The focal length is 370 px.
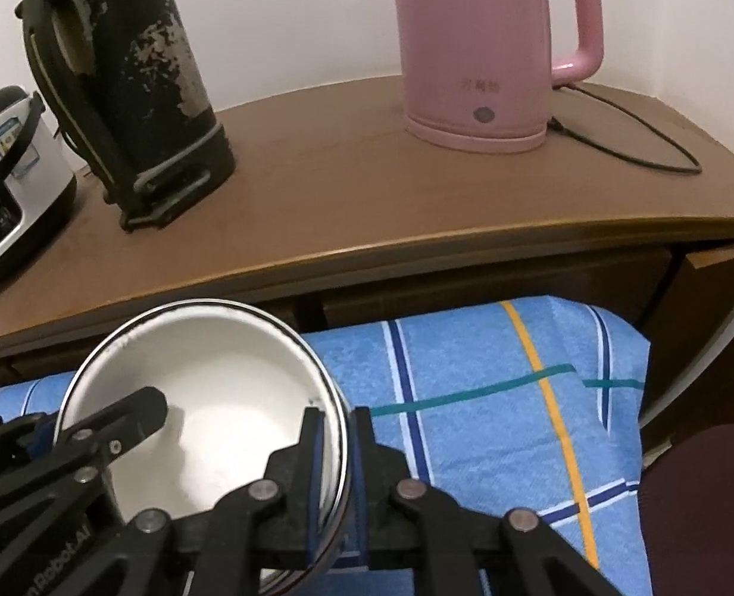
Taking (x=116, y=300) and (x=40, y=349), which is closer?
(x=116, y=300)

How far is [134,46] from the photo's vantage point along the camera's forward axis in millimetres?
171

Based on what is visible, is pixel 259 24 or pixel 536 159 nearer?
pixel 536 159

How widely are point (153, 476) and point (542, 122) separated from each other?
0.37 metres

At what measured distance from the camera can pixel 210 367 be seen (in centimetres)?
13.8

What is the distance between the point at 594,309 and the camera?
23.9 centimetres

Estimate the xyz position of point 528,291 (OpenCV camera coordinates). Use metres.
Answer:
(0.122, -0.007, 0.256)

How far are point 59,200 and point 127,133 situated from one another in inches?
7.49

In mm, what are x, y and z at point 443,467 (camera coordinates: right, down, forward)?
(40, 83, 165)

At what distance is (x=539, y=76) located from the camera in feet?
0.78

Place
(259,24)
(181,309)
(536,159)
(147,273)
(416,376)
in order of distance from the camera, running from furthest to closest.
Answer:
(259,24) > (536,159) > (147,273) > (416,376) > (181,309)

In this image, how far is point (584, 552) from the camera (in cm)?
12.3

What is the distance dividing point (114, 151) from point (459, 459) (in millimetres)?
303

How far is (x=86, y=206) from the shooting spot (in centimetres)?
33.6

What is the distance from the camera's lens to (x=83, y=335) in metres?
0.22

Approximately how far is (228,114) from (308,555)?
1.779ft

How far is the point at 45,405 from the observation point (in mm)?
201

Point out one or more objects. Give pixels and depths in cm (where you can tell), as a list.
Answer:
- dark round stool (723, 521)
- bowl (212, 378): 13.8 cm
